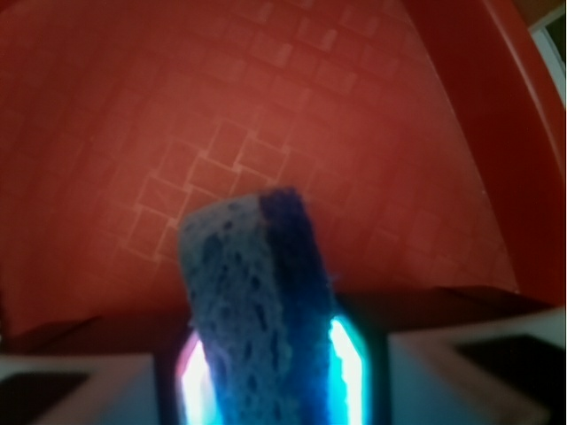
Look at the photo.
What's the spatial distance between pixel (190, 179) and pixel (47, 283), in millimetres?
Around 40 millimetres.
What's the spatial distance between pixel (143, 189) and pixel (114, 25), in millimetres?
Around 41 millimetres.
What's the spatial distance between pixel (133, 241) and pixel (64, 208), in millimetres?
Around 17 millimetres.
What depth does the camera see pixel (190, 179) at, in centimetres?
Around 6.7 centimetres.
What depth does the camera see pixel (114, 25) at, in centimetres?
Around 6.7 centimetres.
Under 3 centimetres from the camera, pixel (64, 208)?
No.
